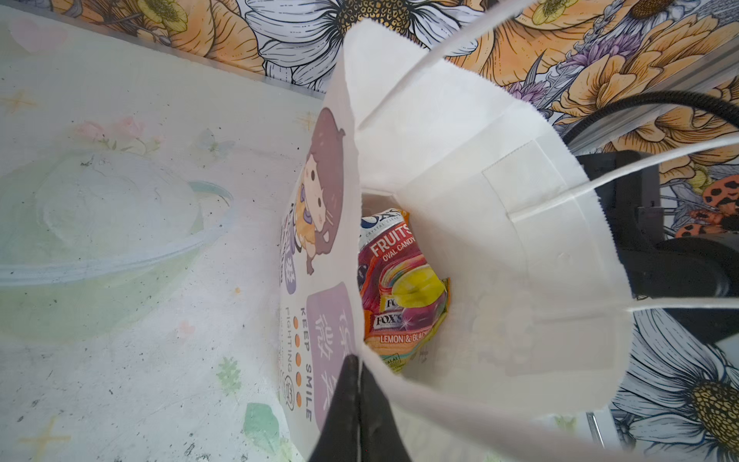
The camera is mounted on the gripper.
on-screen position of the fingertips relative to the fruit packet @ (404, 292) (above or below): Below.
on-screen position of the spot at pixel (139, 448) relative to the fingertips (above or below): Below.
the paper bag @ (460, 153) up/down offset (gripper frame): Up: 4.1 centimetres.
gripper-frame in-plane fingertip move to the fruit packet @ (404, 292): Right: 4.1 centimetres, then down: 6.6 centimetres.
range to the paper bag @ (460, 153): 21.0 centimetres.
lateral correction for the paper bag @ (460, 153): Right: 8.4 centimetres.
